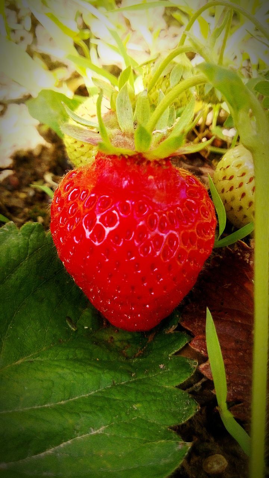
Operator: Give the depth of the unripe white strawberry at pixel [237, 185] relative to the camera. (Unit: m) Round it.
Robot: It's about 0.12 metres away.
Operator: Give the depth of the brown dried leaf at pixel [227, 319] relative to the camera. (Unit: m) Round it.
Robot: It's about 0.11 metres away.
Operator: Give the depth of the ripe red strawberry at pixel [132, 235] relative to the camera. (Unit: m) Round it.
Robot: It's about 0.10 metres away.
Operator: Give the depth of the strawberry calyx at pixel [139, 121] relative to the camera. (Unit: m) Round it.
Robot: It's about 0.10 metres away.
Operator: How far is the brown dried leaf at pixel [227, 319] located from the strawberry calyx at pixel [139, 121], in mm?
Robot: roughly 47 millimetres
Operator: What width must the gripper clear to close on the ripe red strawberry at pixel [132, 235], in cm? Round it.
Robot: I'd estimate 3 centimetres.
